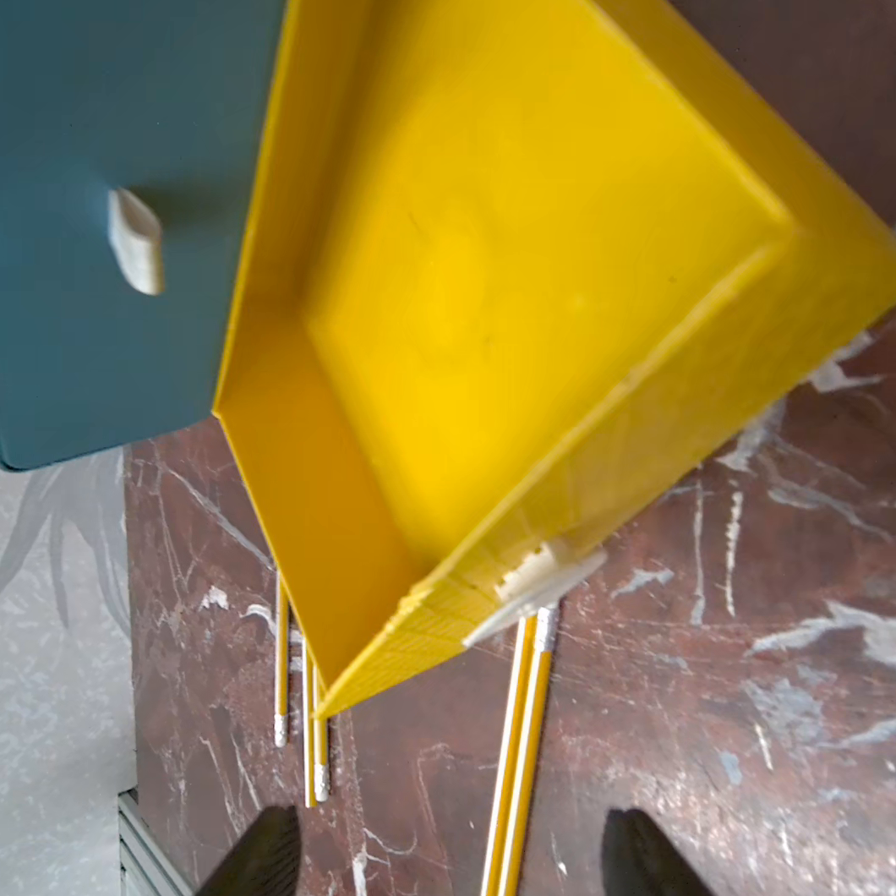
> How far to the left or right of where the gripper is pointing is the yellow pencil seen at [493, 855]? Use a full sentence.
The TCP must translate sideways to align with the yellow pencil seen at [493, 855], by 1.6 centimetres right.
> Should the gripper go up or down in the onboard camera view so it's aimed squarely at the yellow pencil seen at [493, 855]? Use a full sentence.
In my own camera frame, to point at the yellow pencil seen at [493, 855] I have to go down.
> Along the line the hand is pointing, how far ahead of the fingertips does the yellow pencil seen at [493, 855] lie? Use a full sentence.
Along the tool axis, the yellow pencil seen at [493, 855] sits beyond the tool tip by 8.0 centimetres.
